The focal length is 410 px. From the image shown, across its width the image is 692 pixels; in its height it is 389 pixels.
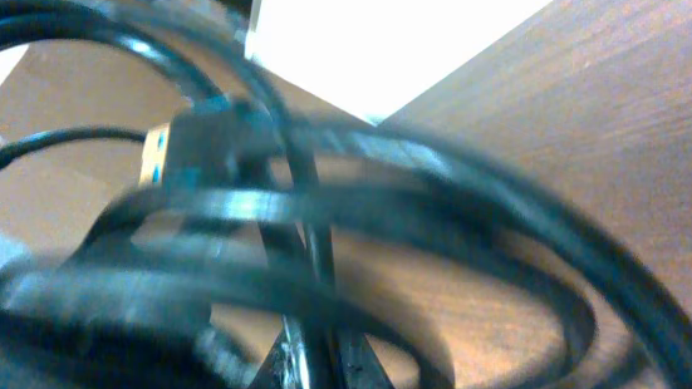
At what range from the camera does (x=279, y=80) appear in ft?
3.27

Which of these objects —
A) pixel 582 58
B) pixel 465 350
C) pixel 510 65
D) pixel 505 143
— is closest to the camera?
pixel 465 350

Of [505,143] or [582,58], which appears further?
[505,143]

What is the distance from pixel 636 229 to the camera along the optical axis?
28.2 centimetres

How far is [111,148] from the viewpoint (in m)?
0.84

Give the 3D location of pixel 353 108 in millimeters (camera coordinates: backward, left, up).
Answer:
(-1025, -18, 217)

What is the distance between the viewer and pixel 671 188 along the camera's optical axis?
0.27 metres

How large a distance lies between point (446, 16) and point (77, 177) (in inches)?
30.34

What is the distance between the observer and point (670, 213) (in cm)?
26.7

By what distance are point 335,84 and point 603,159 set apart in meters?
0.69

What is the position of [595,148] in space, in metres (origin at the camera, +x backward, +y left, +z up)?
(-0.345, -0.207, 0.038)

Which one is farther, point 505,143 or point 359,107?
point 359,107

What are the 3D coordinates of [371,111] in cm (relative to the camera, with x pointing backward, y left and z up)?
(-100.5, -6.1, 20.6)

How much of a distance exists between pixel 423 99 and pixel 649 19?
0.47 metres

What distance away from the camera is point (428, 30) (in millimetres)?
656

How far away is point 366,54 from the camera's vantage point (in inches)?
30.87

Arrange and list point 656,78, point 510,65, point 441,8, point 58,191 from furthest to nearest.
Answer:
point 58,191
point 441,8
point 510,65
point 656,78

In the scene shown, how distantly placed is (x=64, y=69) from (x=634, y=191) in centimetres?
99.5

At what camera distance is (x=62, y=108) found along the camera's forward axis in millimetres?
816

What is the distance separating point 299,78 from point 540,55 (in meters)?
0.61

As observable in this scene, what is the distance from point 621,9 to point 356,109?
681 mm

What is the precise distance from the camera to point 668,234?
0.26 metres

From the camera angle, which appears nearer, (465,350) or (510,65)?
(465,350)
